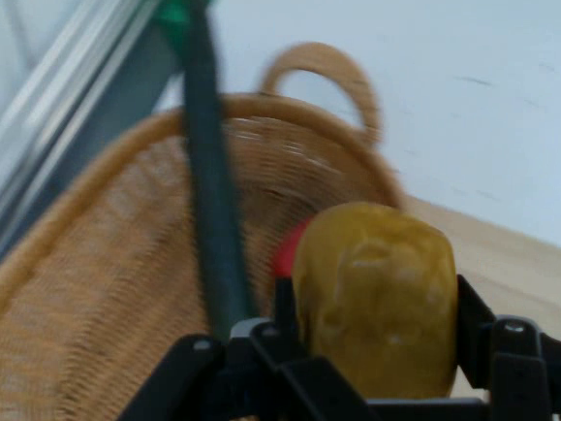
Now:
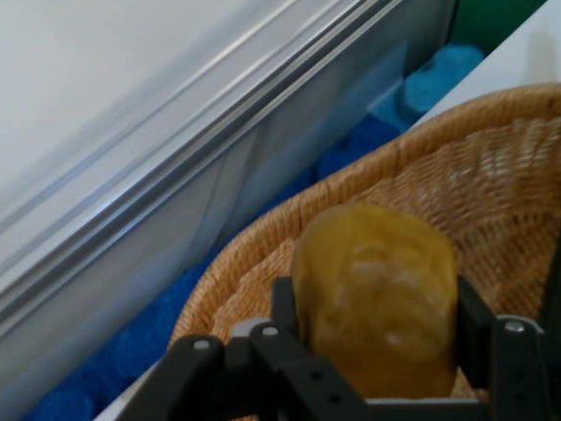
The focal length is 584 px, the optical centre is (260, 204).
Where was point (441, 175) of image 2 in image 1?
[126, 198]
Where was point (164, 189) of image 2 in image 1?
out of view
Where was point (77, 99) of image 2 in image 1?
out of view
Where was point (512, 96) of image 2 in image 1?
[144, 130]
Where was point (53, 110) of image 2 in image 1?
out of view
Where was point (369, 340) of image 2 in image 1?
moved
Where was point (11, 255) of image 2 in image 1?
out of view
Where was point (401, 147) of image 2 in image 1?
[79, 191]
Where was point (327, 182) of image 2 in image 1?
[31, 235]
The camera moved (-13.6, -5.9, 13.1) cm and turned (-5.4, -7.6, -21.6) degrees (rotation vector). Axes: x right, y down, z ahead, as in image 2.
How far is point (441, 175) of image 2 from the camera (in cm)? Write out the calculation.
In image 1: (126, 198)
Lens distortion: small
Without the rotation = (126, 198) rotated by (5.4, 7.6, 21.6) degrees = (225, 110)
Disparity in x = 225 - 441 = -216 px
Pixels from centre = 225 - 260 = -35 px
Depth = (focal length * move right - pixels from centre * move ahead) / disparity = (584 * (-13.6) - (-35) * 13.1) / (-216) = (-7942.4 - (-458.5)) / (-216) = -7483.9 / (-216) = 34.6 cm
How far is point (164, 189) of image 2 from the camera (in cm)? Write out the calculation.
In image 1: out of view, so can't triangulate
Depth by eye: about 49.5 cm
